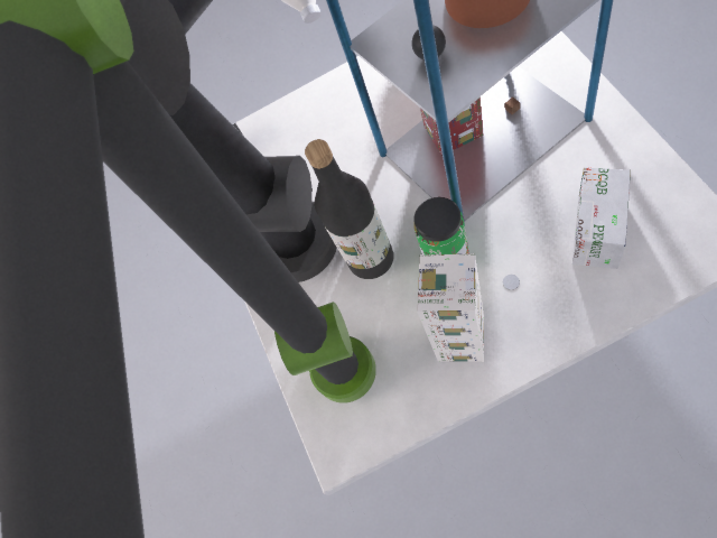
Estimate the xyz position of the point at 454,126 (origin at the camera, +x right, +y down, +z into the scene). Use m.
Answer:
(0.152, -0.226, 0.982)

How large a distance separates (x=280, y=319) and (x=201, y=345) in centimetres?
127.6

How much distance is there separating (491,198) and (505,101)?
0.618 ft

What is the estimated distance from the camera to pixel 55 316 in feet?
0.88

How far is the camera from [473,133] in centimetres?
101.9

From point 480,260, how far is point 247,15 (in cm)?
185.4

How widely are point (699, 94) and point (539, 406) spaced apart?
1.05 metres

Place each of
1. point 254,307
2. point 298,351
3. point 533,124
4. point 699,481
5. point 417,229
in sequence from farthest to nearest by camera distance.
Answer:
point 699,481 → point 533,124 → point 417,229 → point 298,351 → point 254,307

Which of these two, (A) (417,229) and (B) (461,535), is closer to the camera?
(A) (417,229)

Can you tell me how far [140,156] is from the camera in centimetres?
40.6

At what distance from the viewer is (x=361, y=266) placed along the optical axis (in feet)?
3.07

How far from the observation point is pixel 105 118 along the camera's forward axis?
37.3 cm

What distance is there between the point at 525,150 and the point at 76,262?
33.37 inches

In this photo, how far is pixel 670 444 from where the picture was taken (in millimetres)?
1461

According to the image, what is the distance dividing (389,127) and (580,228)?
39.9 centimetres

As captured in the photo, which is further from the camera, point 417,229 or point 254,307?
point 417,229

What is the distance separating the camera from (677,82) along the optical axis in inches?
72.87

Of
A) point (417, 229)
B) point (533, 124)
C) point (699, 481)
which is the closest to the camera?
point (417, 229)

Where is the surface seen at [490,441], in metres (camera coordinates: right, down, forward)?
(0.331, 0.432, 1.557)

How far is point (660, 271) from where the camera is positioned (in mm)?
880

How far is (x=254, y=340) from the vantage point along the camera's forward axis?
1.82 m

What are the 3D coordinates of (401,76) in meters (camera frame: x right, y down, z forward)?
(0.055, -0.247, 0.796)

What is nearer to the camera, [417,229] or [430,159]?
[417,229]
